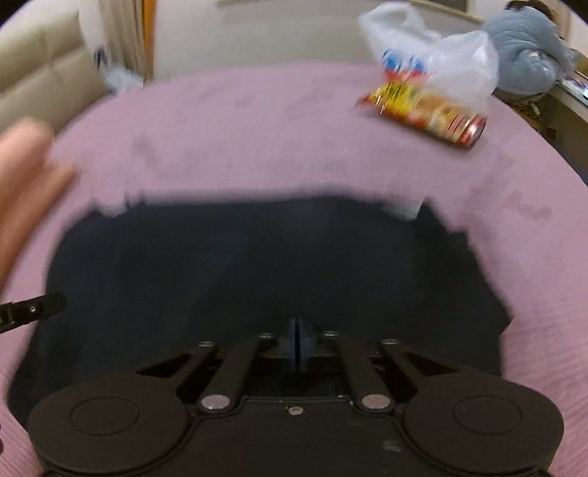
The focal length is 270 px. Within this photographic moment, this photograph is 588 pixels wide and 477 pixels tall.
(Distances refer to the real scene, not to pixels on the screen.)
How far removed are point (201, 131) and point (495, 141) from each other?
0.698 m

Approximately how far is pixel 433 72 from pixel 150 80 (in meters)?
1.760

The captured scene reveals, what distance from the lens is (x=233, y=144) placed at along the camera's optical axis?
46.0 cm

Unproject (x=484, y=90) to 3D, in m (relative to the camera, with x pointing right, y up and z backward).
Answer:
(0.481, 0.435, -0.480)

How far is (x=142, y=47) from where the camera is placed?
115.5 centimetres

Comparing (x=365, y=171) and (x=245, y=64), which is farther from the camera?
(x=245, y=64)

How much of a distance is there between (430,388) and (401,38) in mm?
913

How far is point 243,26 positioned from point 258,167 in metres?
1.490

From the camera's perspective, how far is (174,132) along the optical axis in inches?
20.40

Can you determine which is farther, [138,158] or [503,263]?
[138,158]

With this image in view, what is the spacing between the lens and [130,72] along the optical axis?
1216 mm

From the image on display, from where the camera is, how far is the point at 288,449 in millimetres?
44

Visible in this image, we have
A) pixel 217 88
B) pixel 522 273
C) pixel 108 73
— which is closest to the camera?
pixel 522 273

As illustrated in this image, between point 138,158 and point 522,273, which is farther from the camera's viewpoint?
point 138,158

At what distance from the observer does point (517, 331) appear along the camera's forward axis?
0.228 metres

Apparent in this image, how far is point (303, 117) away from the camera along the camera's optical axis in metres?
0.521

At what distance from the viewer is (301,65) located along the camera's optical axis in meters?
0.849

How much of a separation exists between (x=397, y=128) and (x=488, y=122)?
1.258ft

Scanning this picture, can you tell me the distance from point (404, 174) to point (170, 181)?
376 mm

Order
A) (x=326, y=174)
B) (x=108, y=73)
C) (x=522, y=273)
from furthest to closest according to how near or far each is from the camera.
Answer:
(x=108, y=73) → (x=326, y=174) → (x=522, y=273)

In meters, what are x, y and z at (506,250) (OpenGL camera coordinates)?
(0.290, 0.011, -0.299)

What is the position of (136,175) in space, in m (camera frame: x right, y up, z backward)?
(-0.298, 0.153, -0.423)

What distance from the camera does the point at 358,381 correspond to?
66 millimetres
